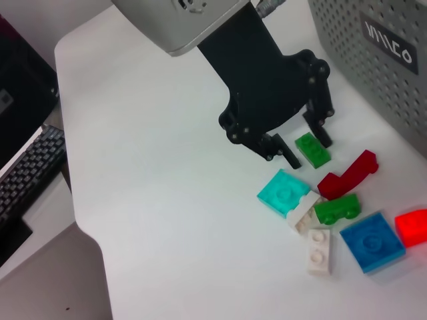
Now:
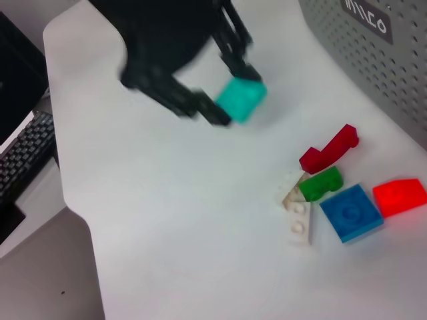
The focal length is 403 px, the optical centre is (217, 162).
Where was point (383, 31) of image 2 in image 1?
[409, 61]
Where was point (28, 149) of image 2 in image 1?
[36, 164]
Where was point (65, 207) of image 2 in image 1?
[75, 222]
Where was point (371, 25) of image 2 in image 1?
[396, 54]
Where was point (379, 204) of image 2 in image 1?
[401, 234]
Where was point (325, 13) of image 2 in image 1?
[343, 38]
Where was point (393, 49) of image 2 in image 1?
[418, 79]
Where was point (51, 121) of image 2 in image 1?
[59, 136]
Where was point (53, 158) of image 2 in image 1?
[61, 173]
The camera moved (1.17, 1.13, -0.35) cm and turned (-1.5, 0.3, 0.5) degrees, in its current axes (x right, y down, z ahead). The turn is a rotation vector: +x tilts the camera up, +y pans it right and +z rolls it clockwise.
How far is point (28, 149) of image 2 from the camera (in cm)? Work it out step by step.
In image 1: (36, 164)
Lens distortion: small
With the camera's turn undone = (36, 164) rotated by (1.5, -0.3, -0.5) degrees = (33, 155)
Shift in y = 155 - 149 = 6 px, too small to triangulate
Estimated depth: about 83.2 cm
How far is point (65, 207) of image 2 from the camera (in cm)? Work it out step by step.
In image 1: (75, 222)
Lens distortion: small
With the camera's turn undone = (75, 222) rotated by (1.5, -0.3, -0.5) degrees = (74, 213)
Shift in x = 74 - 65 = 9 px, too small to triangulate
Estimated depth: about 74.7 cm
